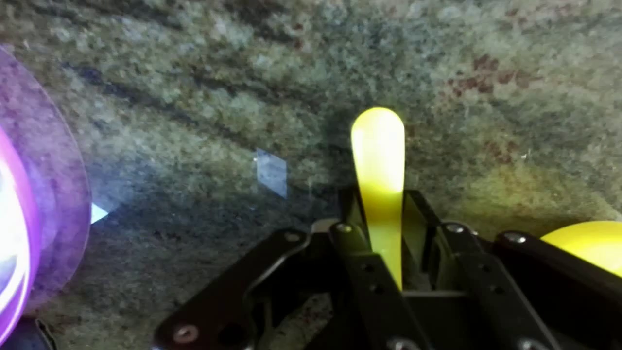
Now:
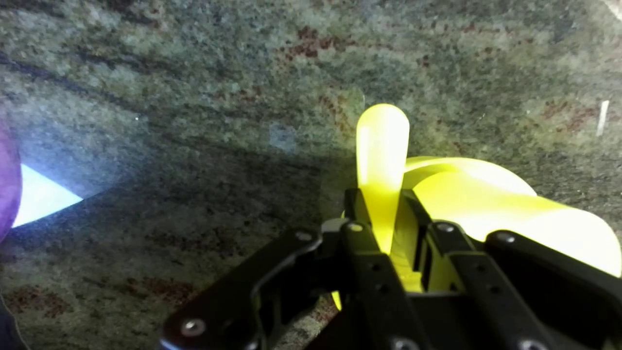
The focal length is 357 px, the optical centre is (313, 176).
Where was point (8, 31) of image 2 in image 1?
[107, 43]
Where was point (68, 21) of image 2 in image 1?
[186, 34]
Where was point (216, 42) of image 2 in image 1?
[369, 68]
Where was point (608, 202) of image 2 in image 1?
out of view
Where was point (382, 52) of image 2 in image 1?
[573, 90]
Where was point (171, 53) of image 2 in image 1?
[310, 80]
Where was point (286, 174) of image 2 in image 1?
hidden
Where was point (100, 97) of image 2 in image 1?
[212, 131]
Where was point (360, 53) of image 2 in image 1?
[547, 90]
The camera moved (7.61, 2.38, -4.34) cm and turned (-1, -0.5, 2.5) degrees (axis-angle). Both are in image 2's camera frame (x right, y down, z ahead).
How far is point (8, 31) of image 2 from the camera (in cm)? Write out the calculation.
Match in image 1: (107, 43)
Lens distortion: small
With the camera's turn undone = (107, 43) rotated by (1, 0.5, -2.5) degrees = (104, 46)
Disparity in x = 104 − 8 = 96 px
Pixels from centre = 104 − 313 = -209 px
Depth = (focal length × move right − pixels from centre × move ahead) / disparity = (357 × 7.61 − (-209) × (-4.34)) / 96 = (2716.77 − 907.06) / 96 = 1809.71 / 96 = 18.9 cm
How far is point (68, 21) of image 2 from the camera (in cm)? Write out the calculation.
Match in image 1: (186, 34)
Lens distortion: small
With the camera's turn undone = (186, 34) rotated by (1, 0.5, -2.5) degrees = (182, 33)
Disparity in x = 182 − 68 = 114 px
Pixels from centre = 182 − 313 = -131 px
Depth = (focal length × move right − pixels from centre × move ahead) / disparity = (357 × 7.61 − (-131) × (-4.34)) / 114 = (2716.77 − 568.54) / 114 = 2148.23 / 114 = 18.8 cm
